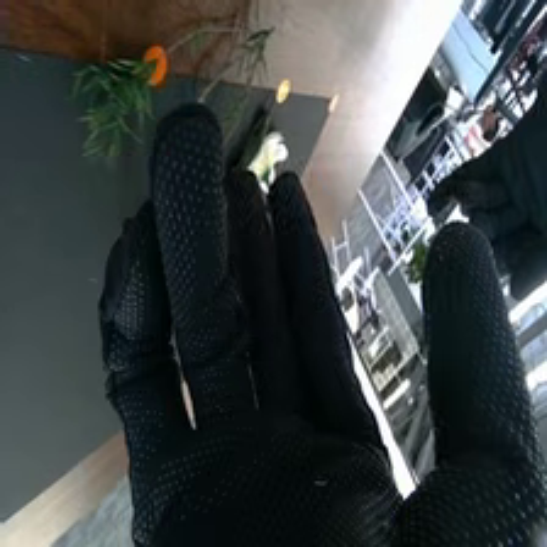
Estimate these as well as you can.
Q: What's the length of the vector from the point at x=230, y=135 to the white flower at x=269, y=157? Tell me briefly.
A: Approximately 0.047 meters.
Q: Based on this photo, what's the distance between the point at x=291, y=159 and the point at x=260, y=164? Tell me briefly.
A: Roughly 0.055 meters.
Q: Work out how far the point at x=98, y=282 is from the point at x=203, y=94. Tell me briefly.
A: About 0.106 meters.
